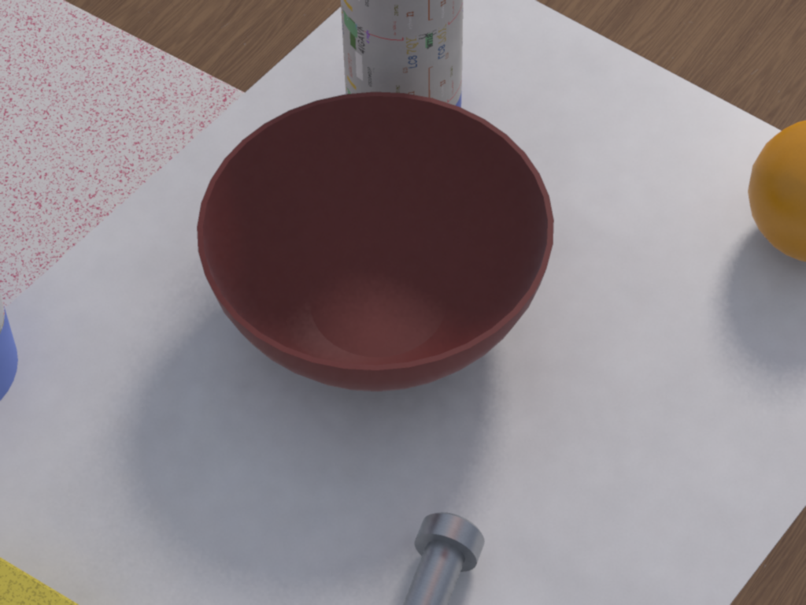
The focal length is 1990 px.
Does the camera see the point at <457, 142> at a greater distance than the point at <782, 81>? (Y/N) N
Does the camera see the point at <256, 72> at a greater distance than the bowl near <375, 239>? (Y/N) Y
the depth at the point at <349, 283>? 104.4 centimeters
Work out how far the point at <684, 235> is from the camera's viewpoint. 106.5 centimeters
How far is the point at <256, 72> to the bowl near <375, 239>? 109.5 centimeters
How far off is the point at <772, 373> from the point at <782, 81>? 115.0 centimeters
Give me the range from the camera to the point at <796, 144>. 101.4 centimeters
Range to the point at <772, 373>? 101.0 centimeters
